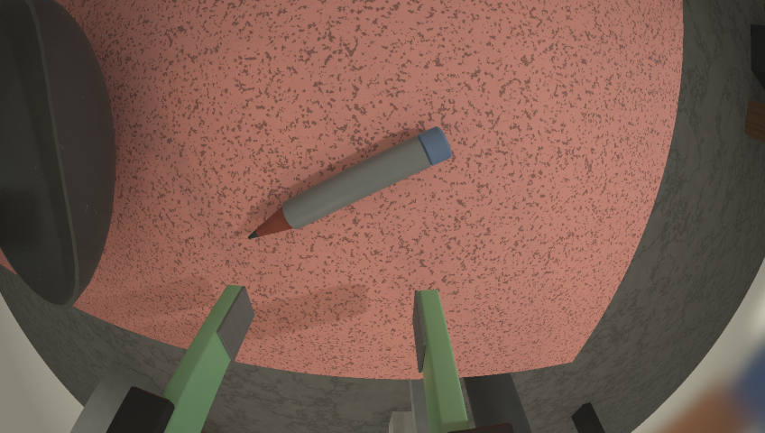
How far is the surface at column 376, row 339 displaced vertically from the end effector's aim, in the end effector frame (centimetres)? down: 4.8 cm
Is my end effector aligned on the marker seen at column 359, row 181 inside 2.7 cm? no
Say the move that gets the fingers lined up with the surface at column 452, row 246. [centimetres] right: 6.1 cm, up: 2.0 cm
